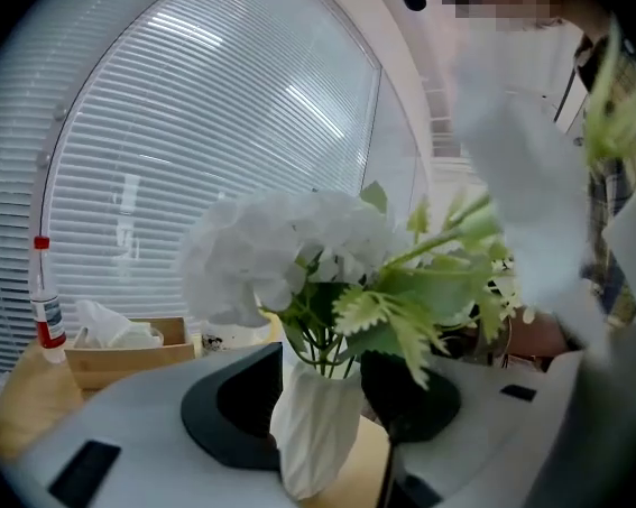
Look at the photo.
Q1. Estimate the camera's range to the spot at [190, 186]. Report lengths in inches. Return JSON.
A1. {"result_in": 14}

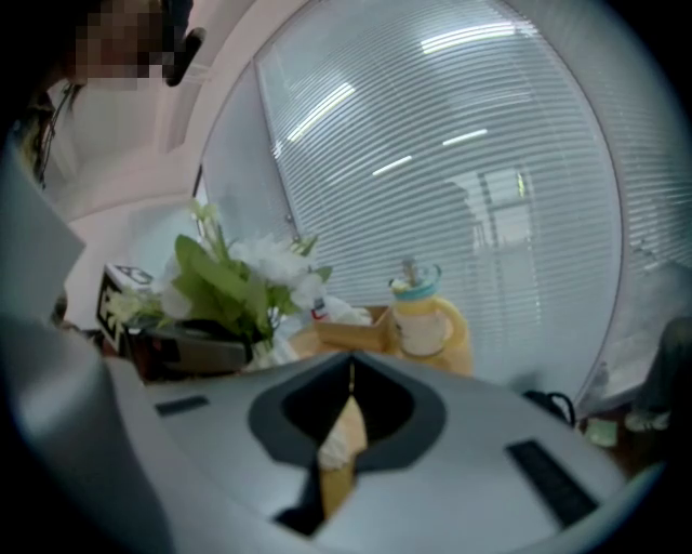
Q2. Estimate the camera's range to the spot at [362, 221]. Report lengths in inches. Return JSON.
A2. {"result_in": 20}

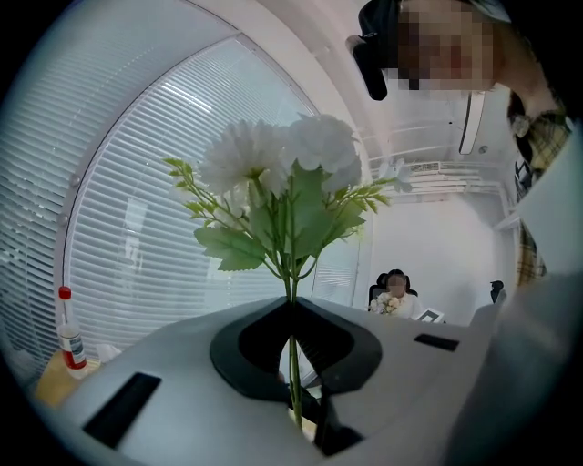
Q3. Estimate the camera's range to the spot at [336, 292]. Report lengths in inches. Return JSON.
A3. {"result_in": 44}

